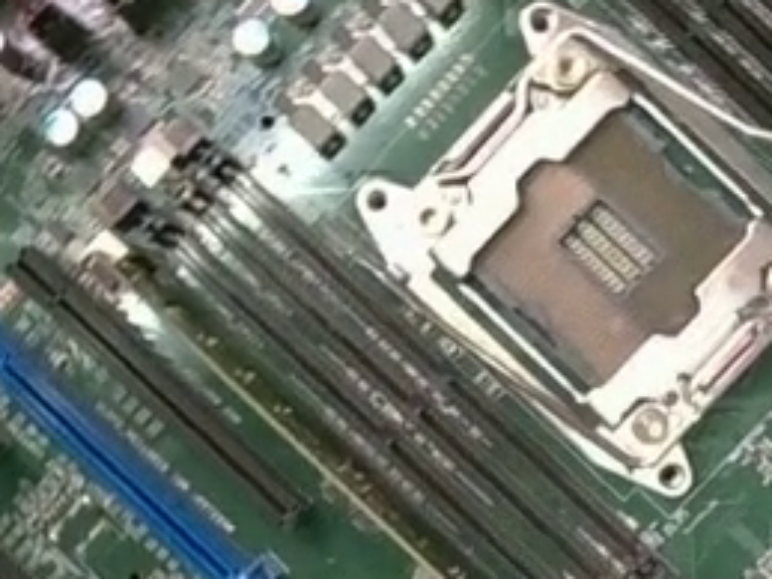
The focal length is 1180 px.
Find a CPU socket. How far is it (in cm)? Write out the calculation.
Location: (600, 237)
Edge pixels: (479, 115), (746, 367)
Span in the image = √((746 - 479)² + (367 - 115)²) = 367 px
Physical span ≈ 8.4 cm
Depth = focal length × physical span / span in the image = 1180 × 8.4 / 367 = 27.0 cm
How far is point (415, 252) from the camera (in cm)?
27.7
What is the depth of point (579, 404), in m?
0.28
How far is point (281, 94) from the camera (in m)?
0.28
